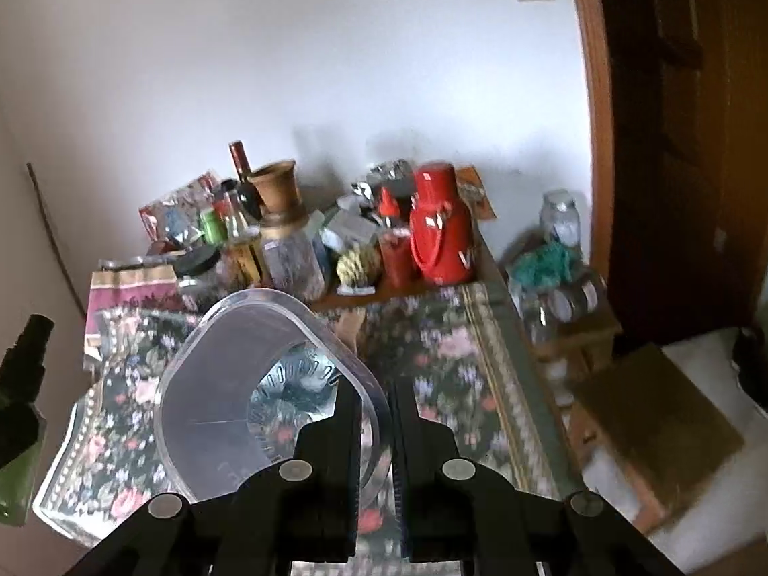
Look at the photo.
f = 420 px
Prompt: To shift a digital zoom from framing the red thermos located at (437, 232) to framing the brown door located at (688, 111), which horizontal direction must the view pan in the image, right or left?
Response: right

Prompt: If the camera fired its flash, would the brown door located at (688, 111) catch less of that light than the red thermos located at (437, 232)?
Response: yes

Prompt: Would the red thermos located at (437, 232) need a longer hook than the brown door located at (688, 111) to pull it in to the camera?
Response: no

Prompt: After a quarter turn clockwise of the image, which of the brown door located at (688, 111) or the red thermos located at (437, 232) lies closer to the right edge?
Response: the brown door

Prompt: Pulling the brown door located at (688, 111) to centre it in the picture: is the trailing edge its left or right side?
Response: right

